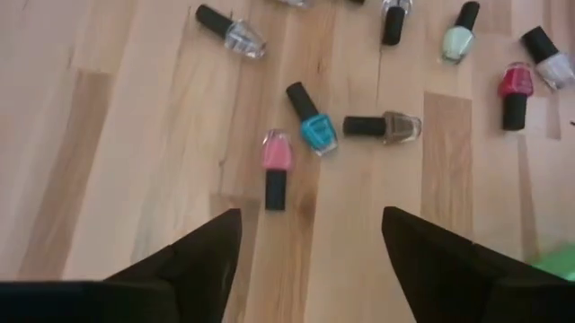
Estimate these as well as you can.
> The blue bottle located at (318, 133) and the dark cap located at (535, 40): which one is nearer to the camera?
the blue bottle
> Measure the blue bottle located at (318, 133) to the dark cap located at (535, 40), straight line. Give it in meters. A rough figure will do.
approximately 0.23m
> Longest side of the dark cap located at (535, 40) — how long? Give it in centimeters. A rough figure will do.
approximately 3cm
